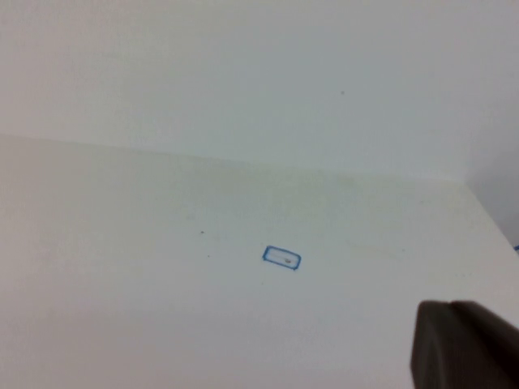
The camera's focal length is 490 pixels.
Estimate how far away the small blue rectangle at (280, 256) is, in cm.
50.3
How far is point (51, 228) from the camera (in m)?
0.474
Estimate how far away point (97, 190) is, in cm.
53.0
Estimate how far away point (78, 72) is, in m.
0.553
